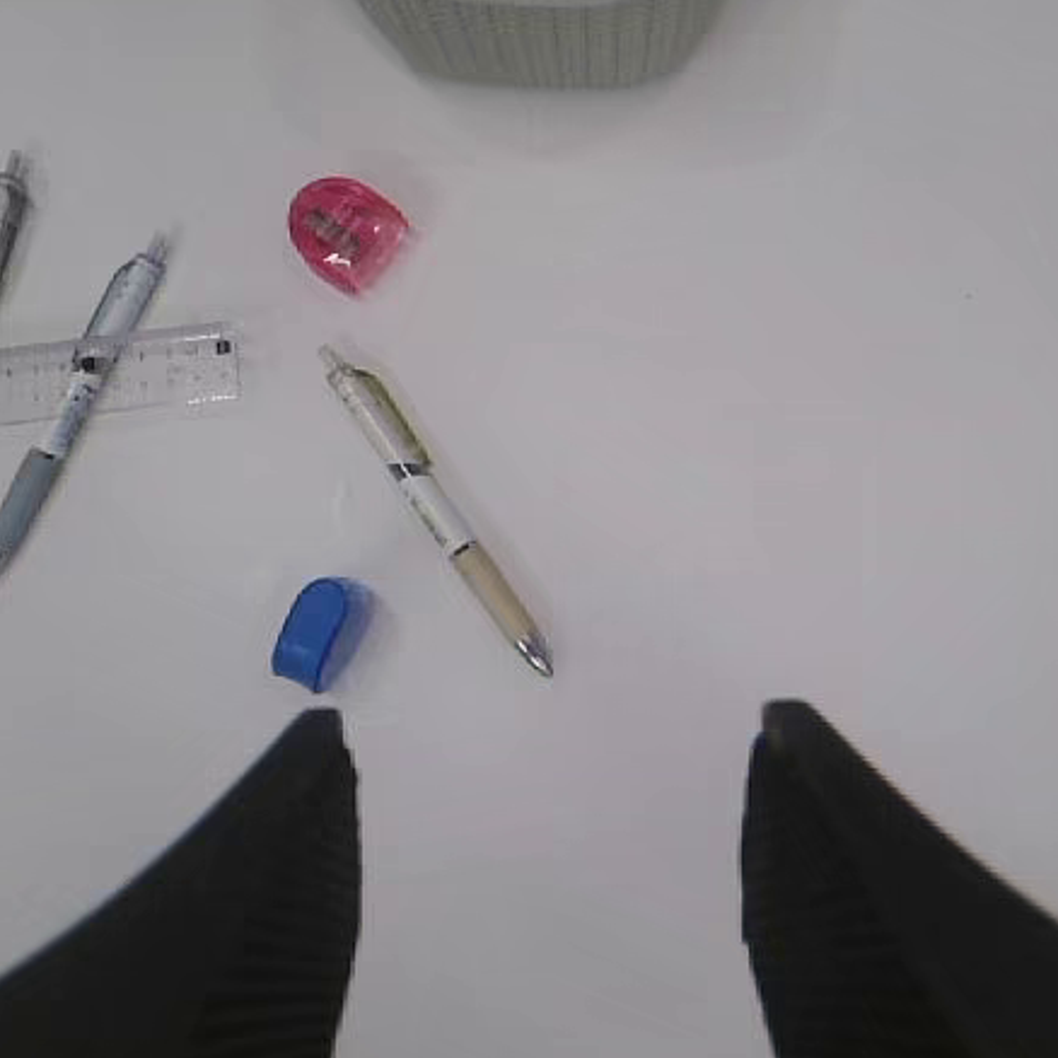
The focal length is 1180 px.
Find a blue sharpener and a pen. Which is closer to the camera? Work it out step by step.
Blue sharpener: at (329, 614), depth ≈ 39.5 cm
Pen: at (363, 392), depth ≈ 43.7 cm
Compare the depths: 39.5 < 43.7
Answer: blue sharpener
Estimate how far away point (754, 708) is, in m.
0.414
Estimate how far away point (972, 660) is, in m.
0.412
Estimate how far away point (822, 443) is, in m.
0.431
